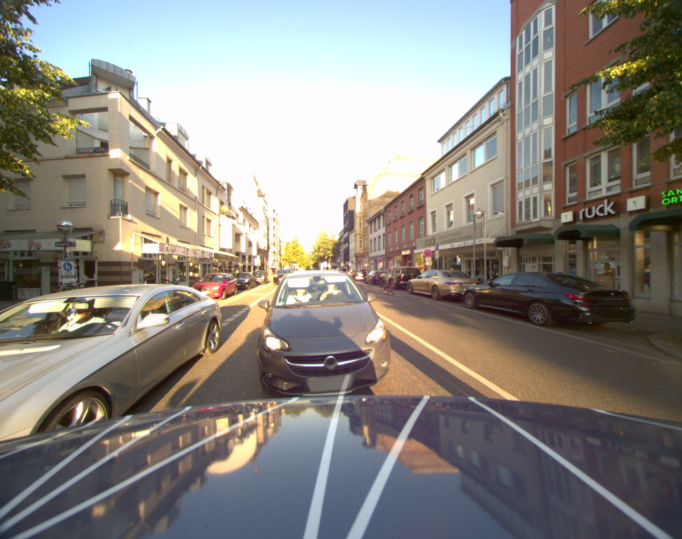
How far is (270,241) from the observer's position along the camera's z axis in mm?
62475

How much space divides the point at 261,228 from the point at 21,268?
118ft

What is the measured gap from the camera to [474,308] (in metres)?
9.21

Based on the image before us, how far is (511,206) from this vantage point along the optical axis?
13.3 m

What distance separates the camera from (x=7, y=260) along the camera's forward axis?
1372 cm

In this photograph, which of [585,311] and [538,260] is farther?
[538,260]

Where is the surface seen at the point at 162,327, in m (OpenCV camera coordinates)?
(-2.39, 0.77, 3.39)

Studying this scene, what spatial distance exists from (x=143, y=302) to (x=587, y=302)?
866 cm

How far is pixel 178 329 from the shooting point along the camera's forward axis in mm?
3662

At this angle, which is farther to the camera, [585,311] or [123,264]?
[123,264]

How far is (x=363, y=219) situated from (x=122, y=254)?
39.5m

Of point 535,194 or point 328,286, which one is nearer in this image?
point 328,286

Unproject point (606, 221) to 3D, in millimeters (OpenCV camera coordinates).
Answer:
(9459, -1707, 9044)

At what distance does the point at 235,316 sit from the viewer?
939cm

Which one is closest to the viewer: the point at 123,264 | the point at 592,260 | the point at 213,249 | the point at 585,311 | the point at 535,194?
the point at 585,311

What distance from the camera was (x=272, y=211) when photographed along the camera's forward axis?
63.0 meters

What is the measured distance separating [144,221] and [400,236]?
77.0ft

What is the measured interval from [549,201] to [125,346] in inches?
643

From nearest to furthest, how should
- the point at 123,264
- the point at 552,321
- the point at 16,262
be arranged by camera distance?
the point at 552,321 → the point at 123,264 → the point at 16,262

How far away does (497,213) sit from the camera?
14.6 m

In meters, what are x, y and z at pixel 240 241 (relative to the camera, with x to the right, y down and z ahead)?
(-14.28, -3.97, 35.81)

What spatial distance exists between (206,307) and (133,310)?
1.94 meters

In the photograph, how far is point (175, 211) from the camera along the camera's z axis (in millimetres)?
18033
